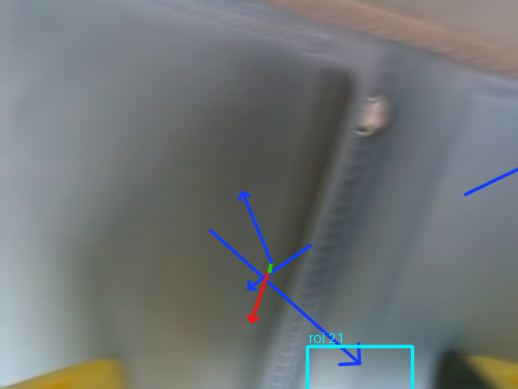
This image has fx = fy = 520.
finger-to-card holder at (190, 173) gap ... 4.1 cm
